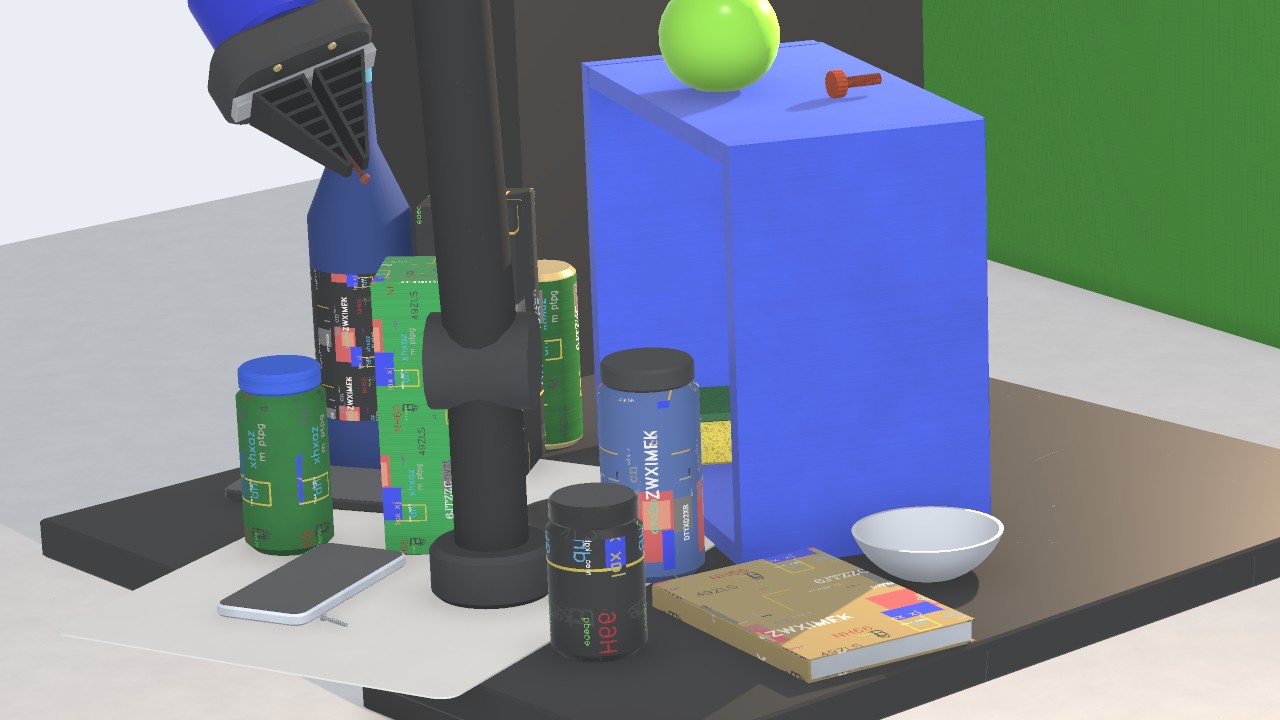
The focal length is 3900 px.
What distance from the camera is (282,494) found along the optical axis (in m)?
2.645

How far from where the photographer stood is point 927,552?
2.527 meters

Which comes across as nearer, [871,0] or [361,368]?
[361,368]

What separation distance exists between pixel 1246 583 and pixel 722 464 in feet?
1.304

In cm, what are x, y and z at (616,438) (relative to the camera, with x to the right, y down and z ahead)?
(-1.5, 5.1, 255.3)

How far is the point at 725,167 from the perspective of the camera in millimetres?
2534

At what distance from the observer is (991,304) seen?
6.892m

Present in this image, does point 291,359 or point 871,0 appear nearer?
point 291,359

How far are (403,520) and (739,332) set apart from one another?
0.275 m

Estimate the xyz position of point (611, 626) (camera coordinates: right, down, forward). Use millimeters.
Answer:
(-18, 166, 2423)

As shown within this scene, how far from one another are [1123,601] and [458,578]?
1.416 ft

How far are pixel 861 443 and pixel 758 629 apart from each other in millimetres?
215

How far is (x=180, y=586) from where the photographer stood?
260.7 cm

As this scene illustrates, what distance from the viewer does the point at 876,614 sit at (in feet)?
8.056

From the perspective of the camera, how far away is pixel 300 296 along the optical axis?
713.8 cm

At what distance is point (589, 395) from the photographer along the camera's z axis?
119.31 inches

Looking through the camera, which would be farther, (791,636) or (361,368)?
(361,368)
